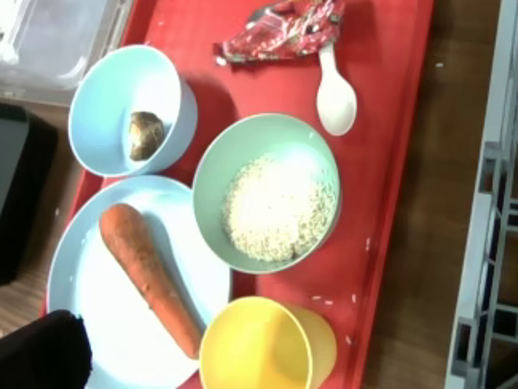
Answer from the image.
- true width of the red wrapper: 52 mm
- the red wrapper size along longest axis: 118 mm
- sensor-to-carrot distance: 427 mm
